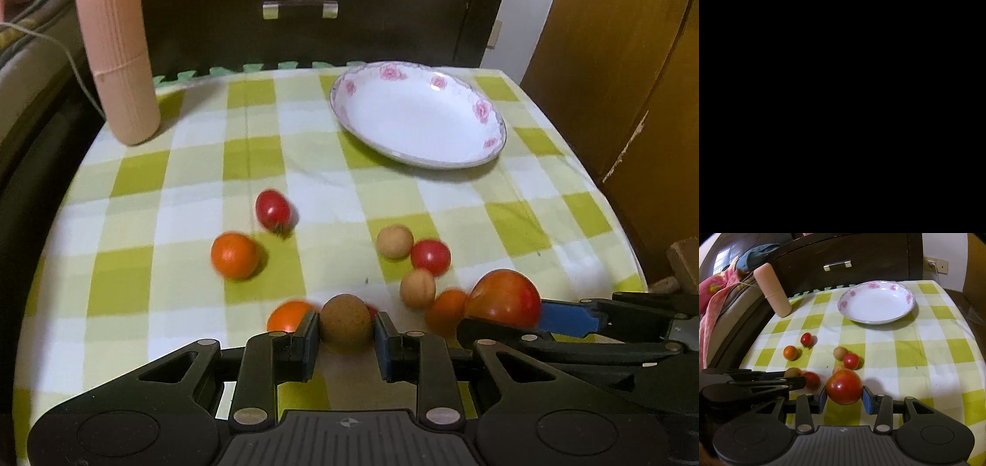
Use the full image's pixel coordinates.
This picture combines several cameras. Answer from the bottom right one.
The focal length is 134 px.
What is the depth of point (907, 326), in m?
0.255
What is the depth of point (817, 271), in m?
0.394
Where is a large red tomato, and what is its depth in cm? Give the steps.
Pixel: (844, 386)
Opposite edges: (831, 375), (859, 399)
Size in pixels = √((859 - 831)² + (399 - 375)²) = 37 px
True size ≈ 3.7 cm
Distance from the camera = focal length × true size / size in pixels = 134 × 3.7 / 37 = 13.4 cm
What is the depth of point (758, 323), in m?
0.404
